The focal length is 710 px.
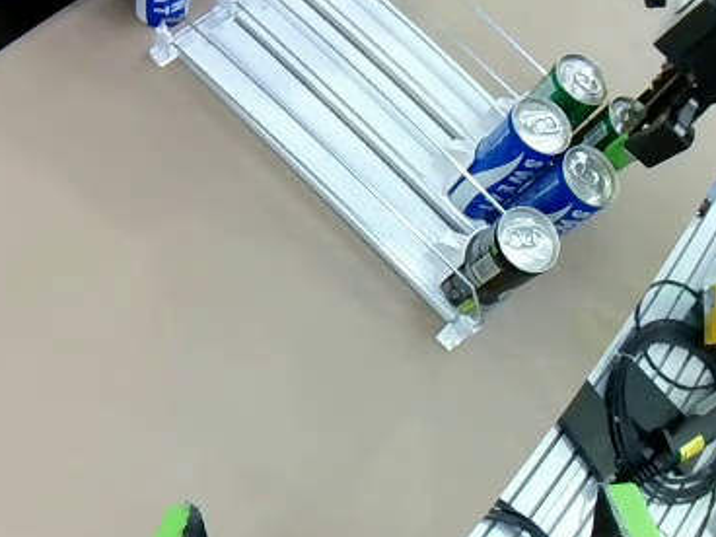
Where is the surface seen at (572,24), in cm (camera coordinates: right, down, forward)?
(25.5, -29.3, 78.1)

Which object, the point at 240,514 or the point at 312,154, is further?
the point at 312,154

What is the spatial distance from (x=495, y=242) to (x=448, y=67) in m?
0.27

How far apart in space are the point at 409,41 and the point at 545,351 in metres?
0.33

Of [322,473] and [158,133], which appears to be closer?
[322,473]

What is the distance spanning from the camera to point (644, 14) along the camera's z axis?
83.3 centimetres

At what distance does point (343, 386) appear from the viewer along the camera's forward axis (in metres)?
0.56

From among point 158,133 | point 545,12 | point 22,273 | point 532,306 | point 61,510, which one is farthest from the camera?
point 545,12

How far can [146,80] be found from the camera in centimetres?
59.9

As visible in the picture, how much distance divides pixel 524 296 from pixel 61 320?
40.3 cm

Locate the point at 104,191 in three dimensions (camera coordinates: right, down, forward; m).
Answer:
(-0.209, -0.065, 0.555)

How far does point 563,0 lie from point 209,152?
0.48 m

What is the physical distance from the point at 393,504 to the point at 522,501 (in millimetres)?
246

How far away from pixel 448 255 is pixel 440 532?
0.24m

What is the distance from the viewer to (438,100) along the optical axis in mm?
674

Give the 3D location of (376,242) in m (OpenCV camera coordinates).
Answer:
(0.016, -0.023, 0.602)

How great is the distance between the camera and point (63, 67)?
0.58 metres

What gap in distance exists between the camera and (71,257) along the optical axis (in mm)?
530

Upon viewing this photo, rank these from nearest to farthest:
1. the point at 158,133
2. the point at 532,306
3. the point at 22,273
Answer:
1. the point at 22,273
2. the point at 158,133
3. the point at 532,306

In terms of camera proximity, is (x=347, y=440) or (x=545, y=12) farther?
(x=545, y=12)

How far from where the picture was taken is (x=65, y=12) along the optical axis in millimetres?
599

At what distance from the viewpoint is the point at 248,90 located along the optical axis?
0.62 meters

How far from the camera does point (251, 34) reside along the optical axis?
0.64 metres
